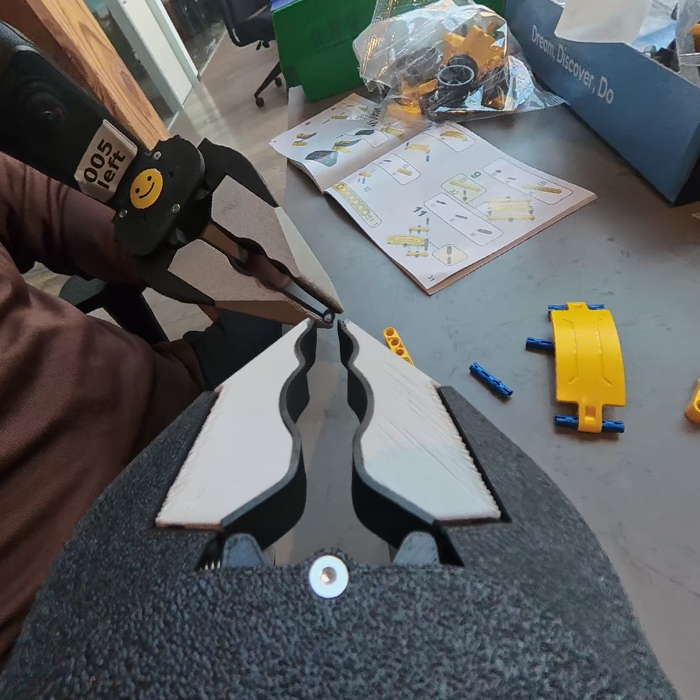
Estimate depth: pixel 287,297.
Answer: 16.4 centimeters
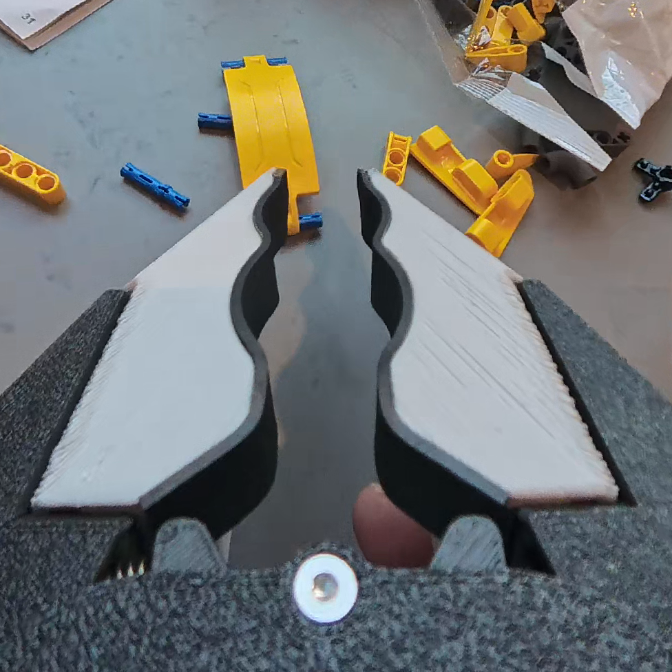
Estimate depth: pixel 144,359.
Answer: 8.3 centimeters
